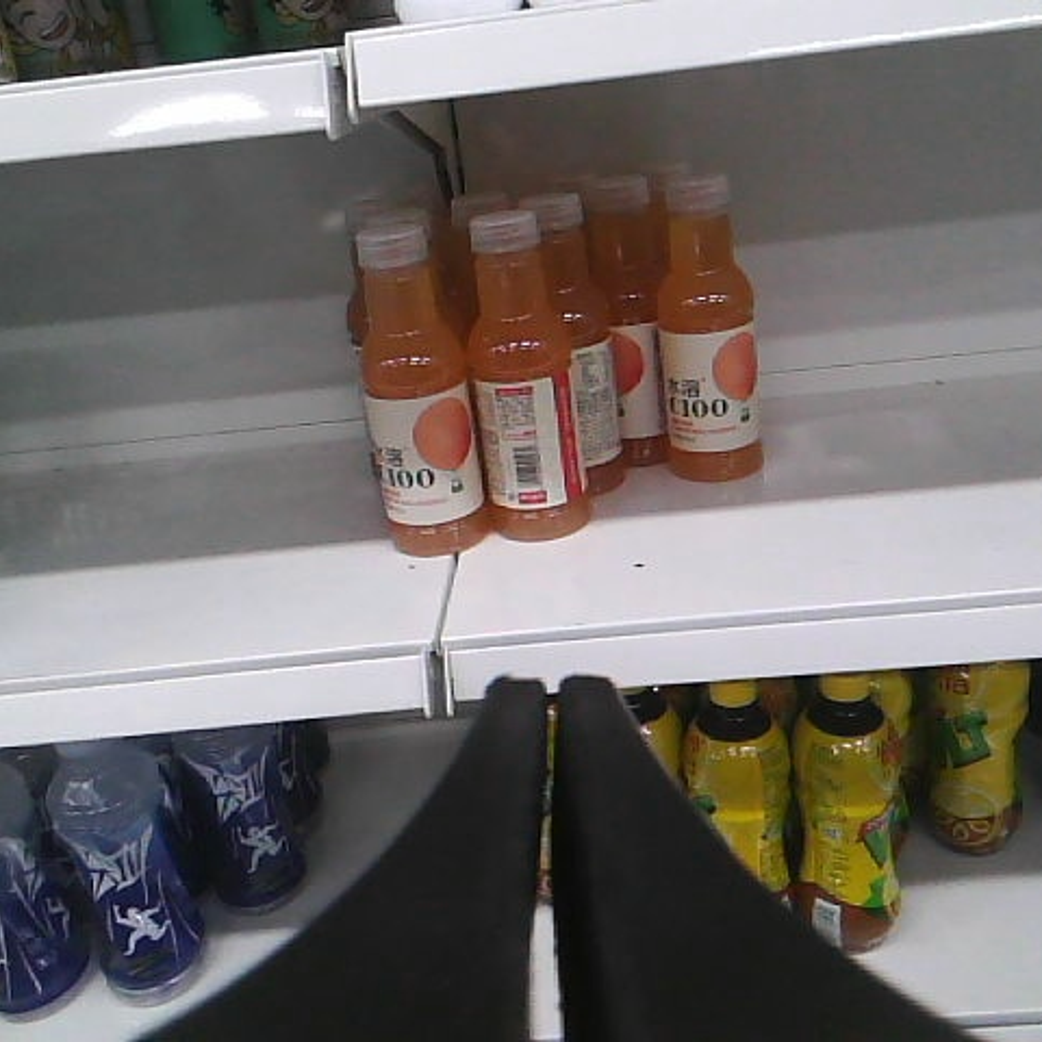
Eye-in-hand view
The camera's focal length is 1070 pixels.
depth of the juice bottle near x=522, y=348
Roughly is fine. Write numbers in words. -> Sixty-three centimetres.
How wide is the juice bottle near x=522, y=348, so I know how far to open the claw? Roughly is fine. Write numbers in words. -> Six centimetres.
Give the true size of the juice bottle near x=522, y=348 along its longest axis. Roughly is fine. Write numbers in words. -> Twenty centimetres.
